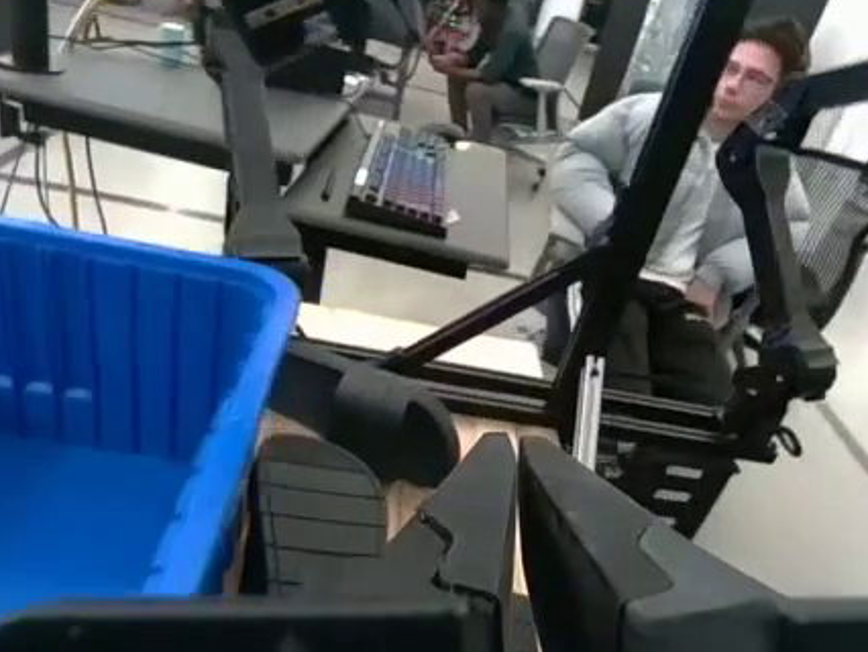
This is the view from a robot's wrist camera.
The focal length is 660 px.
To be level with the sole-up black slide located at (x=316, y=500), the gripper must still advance 32cm.
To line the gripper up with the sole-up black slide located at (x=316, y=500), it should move 11cm to the left and 22cm down.
